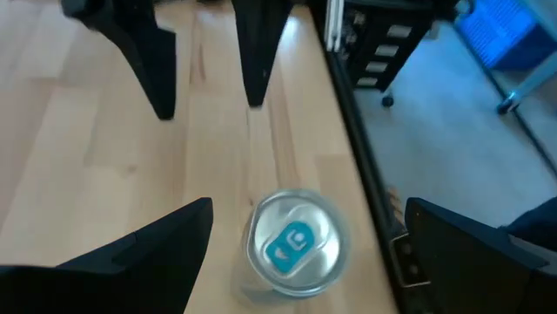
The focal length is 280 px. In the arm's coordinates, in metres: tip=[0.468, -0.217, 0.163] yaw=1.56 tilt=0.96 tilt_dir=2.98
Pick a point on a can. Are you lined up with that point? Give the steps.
Can: at (294, 247)
Going straight down, the gripper lands at: (290, 233)
Gap right in the picture ≈ 0.002 m
Gap up in the picture ≈ -0.006 m
Picture right, in the arm's axes = (cos(yaw), sin(yaw)) = (cos(1.56), sin(1.56)) = (0.011, 1.000)
Picture up, in the arm's axes = (-sin(yaw), cos(yaw)) = (-1.000, 0.011)
Move = gap right × picture right + gap up × picture up = 0.002 × (0.011, 1.000) + (-0.006) × (-1.000, 0.011) = (0.006, 0.002) m
New position = tip + move = (0.468, -0.217) + (0.006, 0.002) = (0.474, -0.215) m
Distance to move = √(0.006² + 0.002²) = 0.006 m
Lined up (within 0.02 m)? 0.006 < 0.02, so yes
